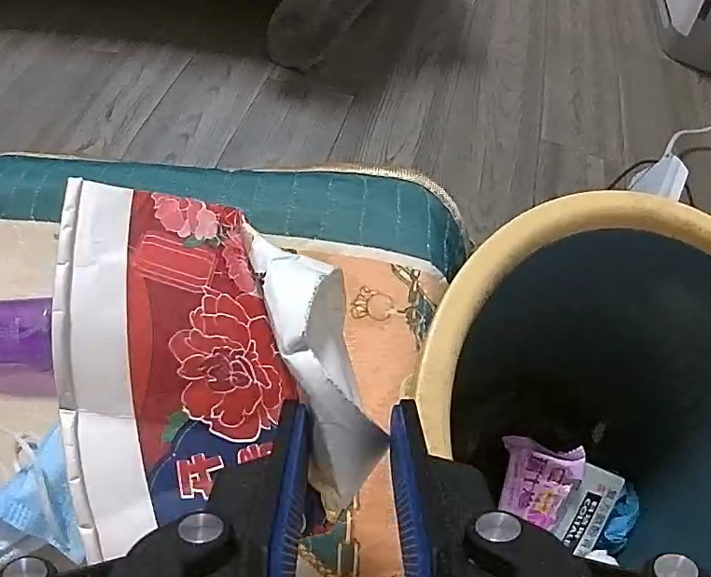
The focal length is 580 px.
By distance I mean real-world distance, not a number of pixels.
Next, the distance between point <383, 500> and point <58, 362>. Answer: Around 6 inches.
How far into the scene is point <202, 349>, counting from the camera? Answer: Around 5 inches.
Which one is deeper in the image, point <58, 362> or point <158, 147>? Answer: Point <158, 147>.
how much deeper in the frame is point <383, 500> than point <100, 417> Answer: Around 4 inches.
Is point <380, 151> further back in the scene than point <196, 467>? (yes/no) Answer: Yes.
